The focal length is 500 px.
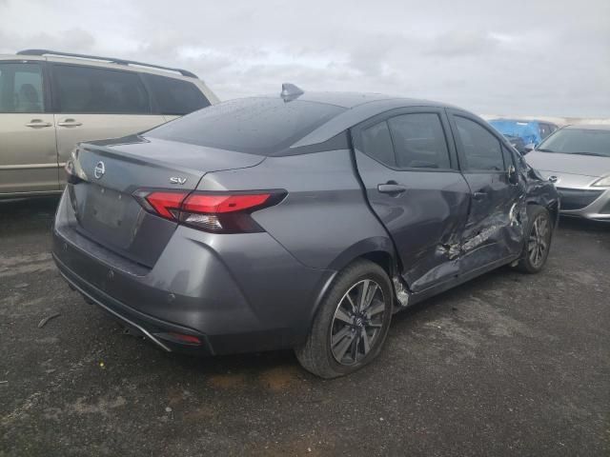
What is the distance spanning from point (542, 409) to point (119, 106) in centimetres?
518

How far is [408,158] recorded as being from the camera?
3127 millimetres

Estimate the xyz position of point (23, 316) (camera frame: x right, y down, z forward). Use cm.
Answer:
(-183, 57, 326)

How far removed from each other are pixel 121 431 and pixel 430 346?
1.93m

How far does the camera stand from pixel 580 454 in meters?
2.32

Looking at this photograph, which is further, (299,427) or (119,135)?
(119,135)

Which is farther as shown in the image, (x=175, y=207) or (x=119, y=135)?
(x=119, y=135)

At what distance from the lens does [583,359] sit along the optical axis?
3234 millimetres

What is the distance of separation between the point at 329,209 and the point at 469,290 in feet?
7.68

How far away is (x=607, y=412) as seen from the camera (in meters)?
2.67

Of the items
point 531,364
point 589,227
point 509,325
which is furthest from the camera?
point 589,227

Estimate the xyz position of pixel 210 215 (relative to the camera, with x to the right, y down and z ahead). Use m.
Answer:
(-0.40, -0.05, 2.13)

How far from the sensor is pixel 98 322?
10.6 feet

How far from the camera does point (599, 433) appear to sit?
8.14 feet

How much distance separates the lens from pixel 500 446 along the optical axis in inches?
91.9

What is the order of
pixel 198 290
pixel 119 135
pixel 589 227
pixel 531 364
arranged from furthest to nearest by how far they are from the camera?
1. pixel 589 227
2. pixel 119 135
3. pixel 531 364
4. pixel 198 290

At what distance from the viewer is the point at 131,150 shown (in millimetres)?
2543

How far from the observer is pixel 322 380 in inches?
109

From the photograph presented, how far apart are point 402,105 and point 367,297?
1319mm

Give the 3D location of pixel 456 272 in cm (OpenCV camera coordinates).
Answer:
(107, 31, 356)

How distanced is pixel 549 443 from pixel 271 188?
5.83 feet

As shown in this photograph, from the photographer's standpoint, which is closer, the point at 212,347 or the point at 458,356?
the point at 212,347

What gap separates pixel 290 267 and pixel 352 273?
0.45 meters
